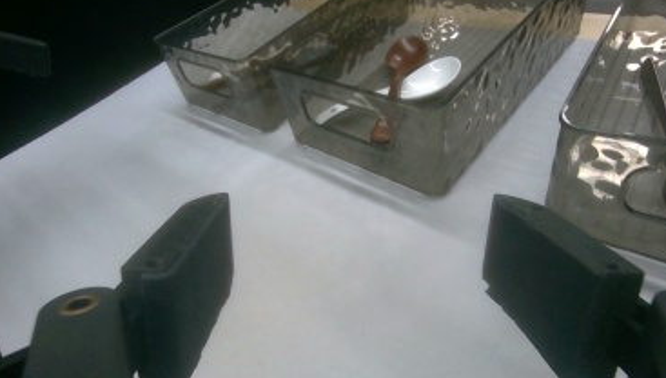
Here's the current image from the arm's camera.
Query: whats closer to the camera pixel column 646, row 93 or pixel column 405, row 8
Result: pixel column 646, row 93
Query: I'm trying to figure out if pixel column 657, row 93 or pixel column 267, row 322 is closer to the camera. Which?
Result: pixel column 267, row 322
Query: Need depth of pixel column 37, row 177 from the camera.
Result: approximately 41.0 centimeters
